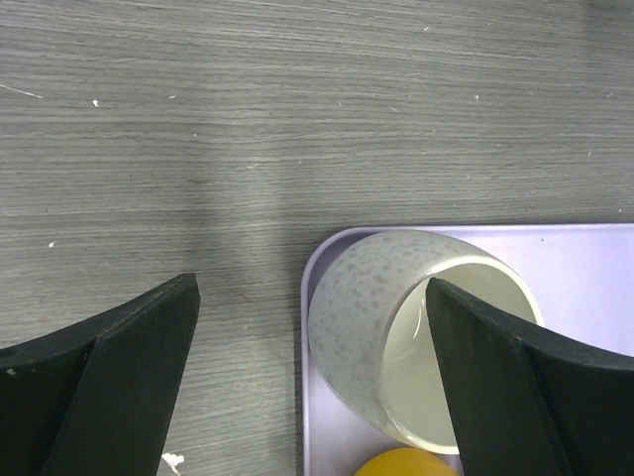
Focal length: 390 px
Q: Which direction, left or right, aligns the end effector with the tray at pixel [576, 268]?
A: right
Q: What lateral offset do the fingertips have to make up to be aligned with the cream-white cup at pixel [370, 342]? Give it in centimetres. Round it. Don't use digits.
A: right by two centimetres
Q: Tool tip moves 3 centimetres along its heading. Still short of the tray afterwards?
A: yep
